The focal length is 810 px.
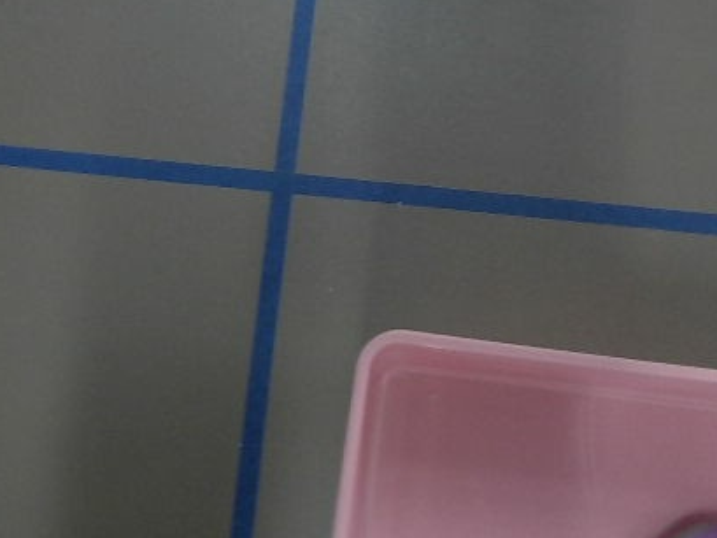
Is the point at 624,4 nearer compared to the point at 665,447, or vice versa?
the point at 665,447

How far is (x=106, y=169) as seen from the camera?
388mm

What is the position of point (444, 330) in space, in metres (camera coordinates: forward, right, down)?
(0.378, 0.040, 0.028)

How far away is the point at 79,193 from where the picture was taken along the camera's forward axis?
1.270 ft

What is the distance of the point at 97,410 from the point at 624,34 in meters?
0.310

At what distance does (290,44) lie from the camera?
396mm

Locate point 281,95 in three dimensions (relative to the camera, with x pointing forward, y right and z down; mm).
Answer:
(393, -38, -85)

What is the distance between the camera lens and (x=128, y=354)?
37.7 centimetres

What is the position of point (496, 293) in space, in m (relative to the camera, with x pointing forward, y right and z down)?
(0.380, 0.065, 0.011)

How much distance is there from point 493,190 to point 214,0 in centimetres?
16.7

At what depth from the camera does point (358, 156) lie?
38.9 centimetres

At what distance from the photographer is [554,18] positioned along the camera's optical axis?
0.397m

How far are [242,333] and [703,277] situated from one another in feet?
0.710

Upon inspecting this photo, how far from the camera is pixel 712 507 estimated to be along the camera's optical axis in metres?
0.364

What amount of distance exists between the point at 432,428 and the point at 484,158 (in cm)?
12.9

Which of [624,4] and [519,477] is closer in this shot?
[519,477]

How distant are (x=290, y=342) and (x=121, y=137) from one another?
0.129 m

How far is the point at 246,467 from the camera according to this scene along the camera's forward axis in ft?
1.219

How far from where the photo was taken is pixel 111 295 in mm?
381

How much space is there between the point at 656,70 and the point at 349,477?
25.3cm
